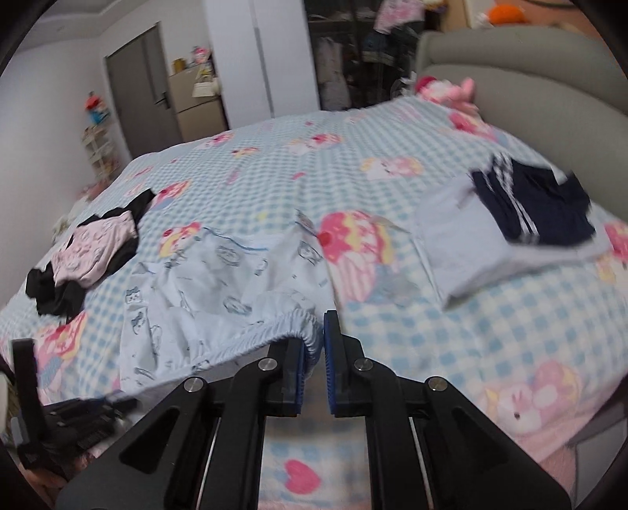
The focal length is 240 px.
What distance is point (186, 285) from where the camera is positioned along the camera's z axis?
25.2cm

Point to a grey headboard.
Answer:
(530,86)

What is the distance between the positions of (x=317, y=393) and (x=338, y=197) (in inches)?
14.32

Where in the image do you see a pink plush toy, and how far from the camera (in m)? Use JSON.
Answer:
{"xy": [451, 90], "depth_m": 0.567}

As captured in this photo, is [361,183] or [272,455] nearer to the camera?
[272,455]

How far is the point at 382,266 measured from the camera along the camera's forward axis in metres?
0.319

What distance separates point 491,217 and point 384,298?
0.570ft

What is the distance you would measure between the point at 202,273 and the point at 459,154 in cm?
57.3

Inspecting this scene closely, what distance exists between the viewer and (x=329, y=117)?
100.1 cm

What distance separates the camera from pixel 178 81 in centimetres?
140.9

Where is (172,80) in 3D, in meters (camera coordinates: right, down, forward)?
(-1.197, -1.508, 1.395)

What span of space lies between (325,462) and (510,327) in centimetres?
22.4

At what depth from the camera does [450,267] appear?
25.4cm

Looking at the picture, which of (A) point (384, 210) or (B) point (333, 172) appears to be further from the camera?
(B) point (333, 172)

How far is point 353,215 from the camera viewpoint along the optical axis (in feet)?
1.314

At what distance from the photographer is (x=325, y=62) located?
152.1 centimetres

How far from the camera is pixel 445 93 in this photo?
1.932ft

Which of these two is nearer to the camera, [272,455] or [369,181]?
[272,455]

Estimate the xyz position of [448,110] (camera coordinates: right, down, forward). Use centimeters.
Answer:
(43.0, -46.3, 57.1)
